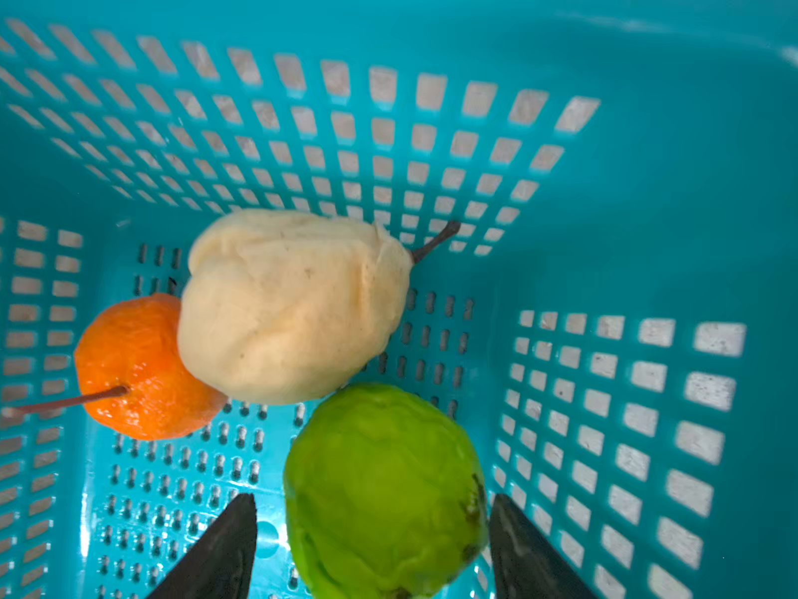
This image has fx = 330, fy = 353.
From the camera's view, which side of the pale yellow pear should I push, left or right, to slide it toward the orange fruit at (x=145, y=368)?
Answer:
right
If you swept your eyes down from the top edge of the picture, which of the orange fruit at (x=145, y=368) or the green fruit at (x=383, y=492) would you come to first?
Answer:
the orange fruit
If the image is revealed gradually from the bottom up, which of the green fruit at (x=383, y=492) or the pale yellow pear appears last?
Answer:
the pale yellow pear
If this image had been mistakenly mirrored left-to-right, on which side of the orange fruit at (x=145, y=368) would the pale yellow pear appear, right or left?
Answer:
left
